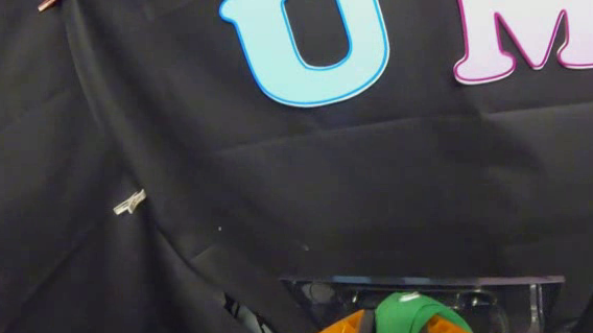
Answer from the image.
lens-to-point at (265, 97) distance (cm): 71.5
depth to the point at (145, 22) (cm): 70.7
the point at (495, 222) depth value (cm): 69.8
